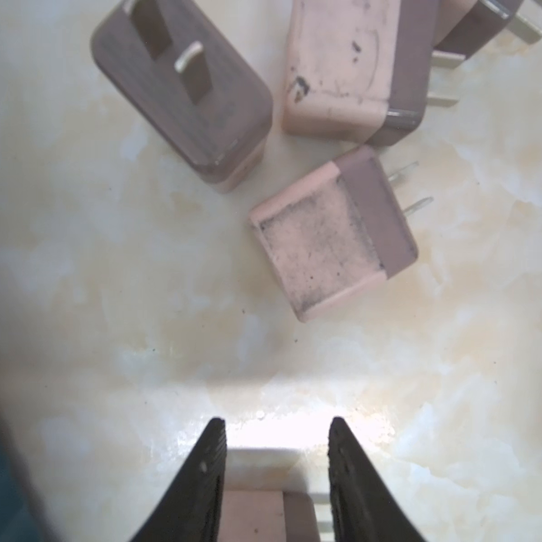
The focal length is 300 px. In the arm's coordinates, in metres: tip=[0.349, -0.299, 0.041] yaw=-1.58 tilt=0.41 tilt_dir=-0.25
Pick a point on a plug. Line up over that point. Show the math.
Plug: at (206, 125)
Going straight down, the gripper lands at: (272, 391)
Gap right in the picture: about -0.019 m
Gap up in the picture: about 0.084 m
Picture right, in the arm's axes = (cos(yaw), sin(yaw)) = (cos(-1.58), sin(-1.58)) = (-0.009, -1.000)
Picture up, in the arm's axes = (-sin(yaw), cos(yaw)) = (1.000, -0.009)
Move = gap right * picture right + gap up * picture up = -0.019 * (-0.009, -1.000) + 0.084 * (1.000, -0.009) = (0.084, 0.018) m
Target = tip + move = (0.349, -0.299) + (0.084, 0.018) = (0.433, -0.281) m
Distance to move = sqrt(0.084^2 + 0.018^2) = 0.086 m
Lined up to begin with (within 0.02 m)? 0.086 >= 0.02, so no
